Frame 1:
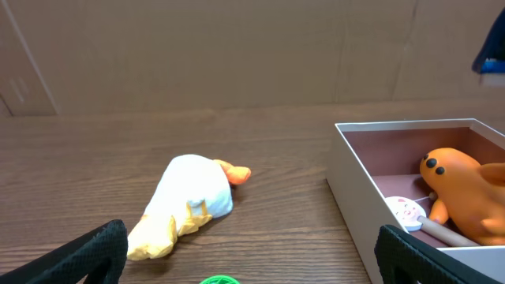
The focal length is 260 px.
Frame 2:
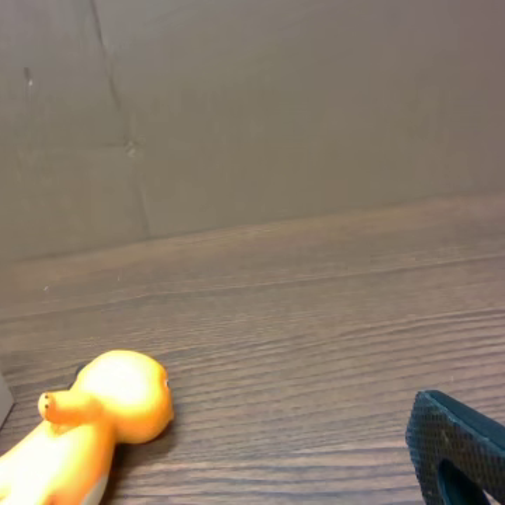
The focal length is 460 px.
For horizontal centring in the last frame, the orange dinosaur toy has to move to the right.
